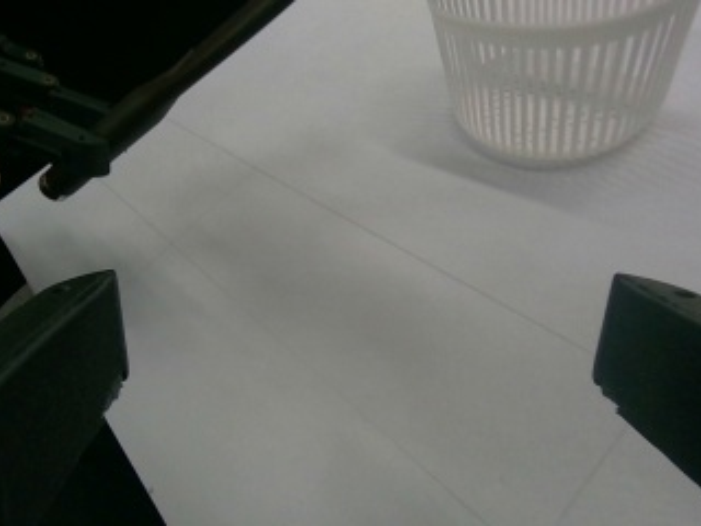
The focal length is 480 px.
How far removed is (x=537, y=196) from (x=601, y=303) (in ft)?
0.259

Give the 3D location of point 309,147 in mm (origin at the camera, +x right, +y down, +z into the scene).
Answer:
(-34, -95, 391)

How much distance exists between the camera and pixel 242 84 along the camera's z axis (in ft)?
1.588

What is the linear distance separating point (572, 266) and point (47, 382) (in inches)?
10.04

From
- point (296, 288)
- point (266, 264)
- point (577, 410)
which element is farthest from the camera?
point (266, 264)

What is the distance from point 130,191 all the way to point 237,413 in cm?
26.6

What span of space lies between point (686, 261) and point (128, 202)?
412 millimetres

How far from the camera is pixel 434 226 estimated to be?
0.304 meters

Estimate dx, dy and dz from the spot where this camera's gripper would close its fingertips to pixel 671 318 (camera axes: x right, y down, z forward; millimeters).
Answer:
(52, 1, -32)

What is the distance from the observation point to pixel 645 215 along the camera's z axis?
10.51 inches

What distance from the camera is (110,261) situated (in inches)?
14.93

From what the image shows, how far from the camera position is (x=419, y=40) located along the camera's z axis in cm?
43.5

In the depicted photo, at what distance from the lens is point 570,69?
24.5 cm

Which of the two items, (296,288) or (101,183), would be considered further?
(101,183)

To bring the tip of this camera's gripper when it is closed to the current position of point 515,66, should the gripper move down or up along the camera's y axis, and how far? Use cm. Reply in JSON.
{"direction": "up", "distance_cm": 11.2}

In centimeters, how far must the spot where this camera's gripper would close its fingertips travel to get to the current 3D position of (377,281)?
18.0

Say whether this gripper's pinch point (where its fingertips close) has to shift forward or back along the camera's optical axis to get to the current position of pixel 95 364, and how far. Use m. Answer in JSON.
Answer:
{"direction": "back", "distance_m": 0.038}

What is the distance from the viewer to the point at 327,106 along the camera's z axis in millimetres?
418

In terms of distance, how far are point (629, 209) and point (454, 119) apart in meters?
0.138

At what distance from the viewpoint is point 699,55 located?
32.3 cm

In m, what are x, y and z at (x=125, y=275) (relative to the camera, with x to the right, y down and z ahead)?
(-0.179, 0.009, 0.364)

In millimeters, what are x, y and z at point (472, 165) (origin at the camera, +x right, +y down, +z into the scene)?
(80, -65, 325)

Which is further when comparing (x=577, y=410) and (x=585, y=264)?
(x=585, y=264)

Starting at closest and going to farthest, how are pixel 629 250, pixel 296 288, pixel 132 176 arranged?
1. pixel 629 250
2. pixel 296 288
3. pixel 132 176

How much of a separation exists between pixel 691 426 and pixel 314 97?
0.405 metres

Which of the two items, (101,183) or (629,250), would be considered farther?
(101,183)

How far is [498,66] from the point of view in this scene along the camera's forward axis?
0.264 m
